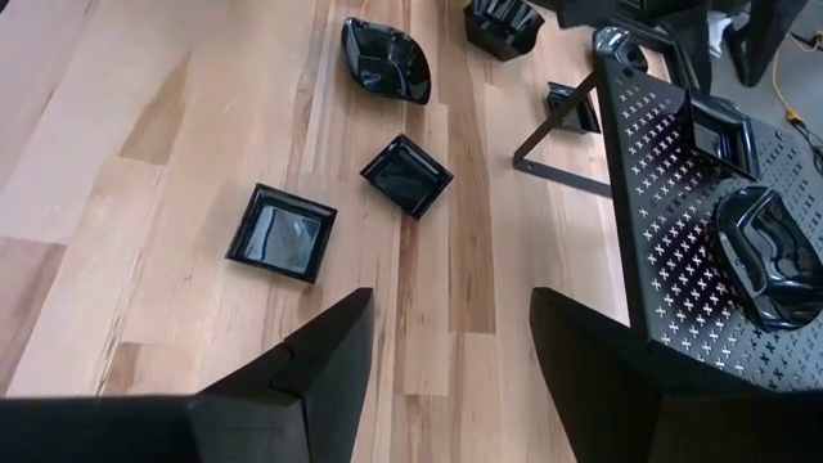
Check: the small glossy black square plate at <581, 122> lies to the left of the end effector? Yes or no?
No
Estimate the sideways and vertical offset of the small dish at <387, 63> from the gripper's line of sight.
Just 4.1 centimeters to the left and 6.7 centimeters up.
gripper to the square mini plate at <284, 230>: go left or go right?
It's left for the square mini plate at <284, 230>.
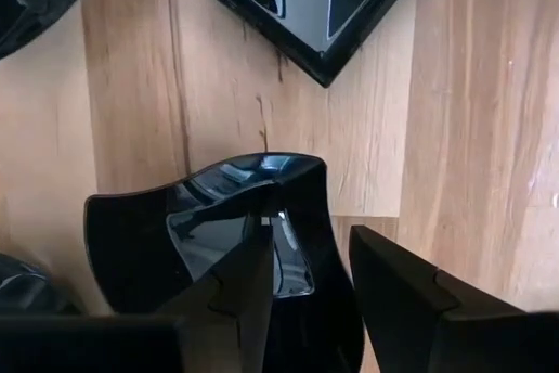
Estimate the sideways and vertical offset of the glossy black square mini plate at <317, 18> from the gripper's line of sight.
Just 0.2 centimeters to the right and 6.5 centimeters up.
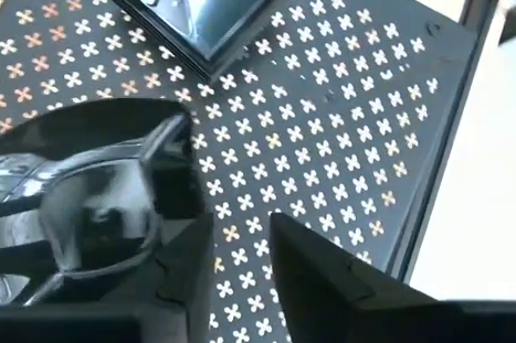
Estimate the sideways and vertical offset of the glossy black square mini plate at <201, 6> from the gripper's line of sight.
Just 1.5 centimeters to the left and 6.5 centimeters up.
